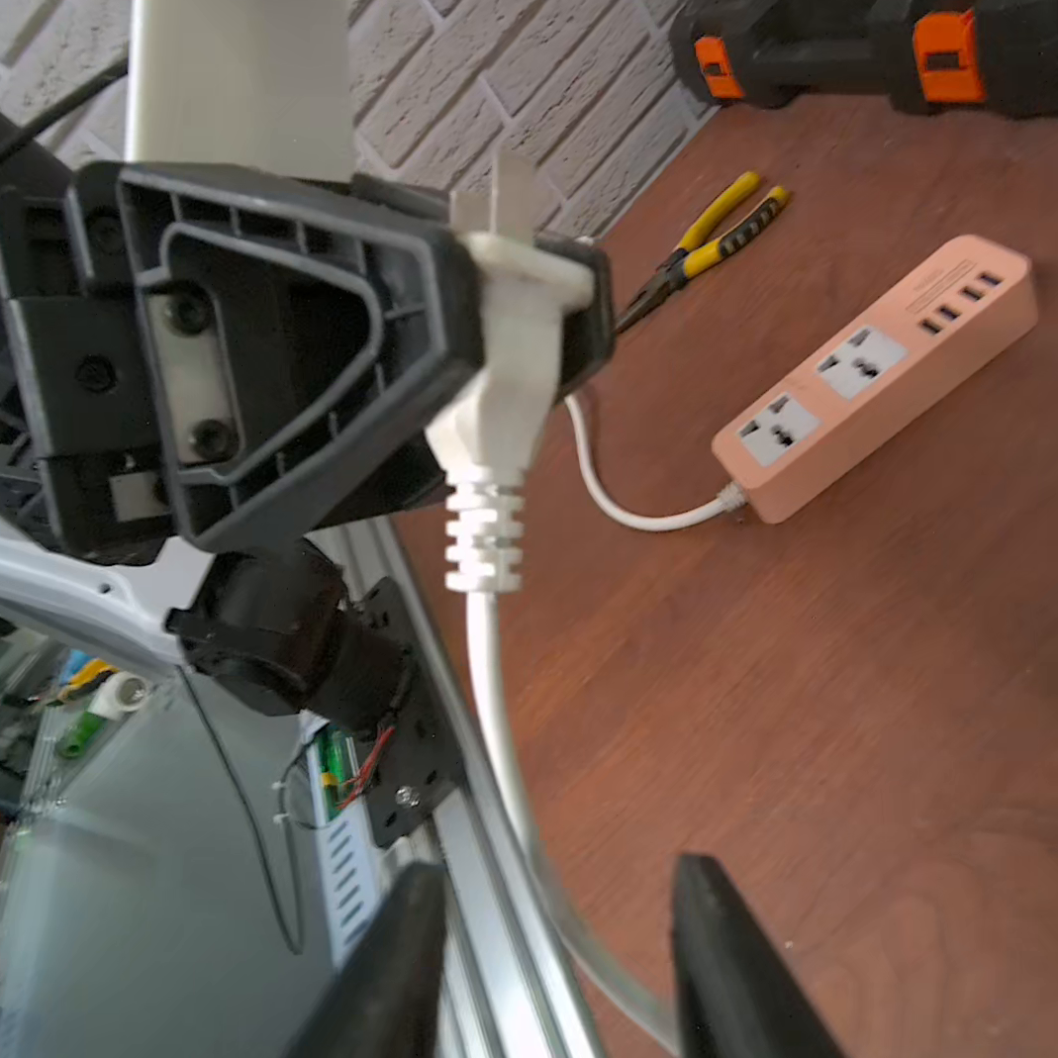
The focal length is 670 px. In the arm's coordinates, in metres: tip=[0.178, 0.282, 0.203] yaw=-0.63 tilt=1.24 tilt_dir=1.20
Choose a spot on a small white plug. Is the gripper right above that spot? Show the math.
Small white plug: pixel (514, 349)
Spot straight below the gripper: (926, 1025)
Error right in the picture ≈ 0.016 m, ignoring height (the point only appears left of the landing spot because of the viewpoint)
Error up in the picture ≈ 0.067 m
Picture right, in the arm's axes = (cos(yaw), sin(yaw)) = (cos(-0.63), sin(-0.63)) = (0.808, -0.589)
Picture up, in the arm's axes = (-sin(yaw), cos(yaw)) = (0.589, 0.808)
Move = error right · picture right + error up · picture up = 0.016 · (0.808, -0.589) + 0.067 · (0.589, 0.808) = (0.052, 0.045) m
Target = tip + move = (0.178, 0.282) + (0.052, 0.045) = (0.230, 0.327) m
Distance to move = √(0.052² + 0.045²) = 0.069 m
Lined up (within 0.02 m)? 0.069 ≥ 0.02, so no
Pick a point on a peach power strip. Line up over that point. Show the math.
Peach power strip: pixel (878, 369)
Spot straight below the gripper: (926, 1025)
Error right in the picture ≈ 0.061 m, ignoring height (the point only appears left of the landing spot because of the viewpoint)
Error up in the picture ≈ 0.240 m
Picture right, in the arm's axes = (cos(yaw), sin(yaw)) = (cos(-0.63), sin(-0.63)) = (0.808, -0.589)
Picture up, in the arm's axes = (-sin(yaw), cos(yaw)) = (0.589, 0.808)
Move = error right · picture right + error up · picture up = 0.061 · (0.808, -0.589) + 0.240 · (0.589, 0.808) = (0.191, 0.158) m
Target = tip + move = (0.178, 0.282) + (0.191, 0.158) = (0.369, 0.440) m
Distance to move = √(0.191² + 0.158²) = 0.248 m
Lined up to begin with (within 0.02 m)? 0.248 ≥ 0.02, so no
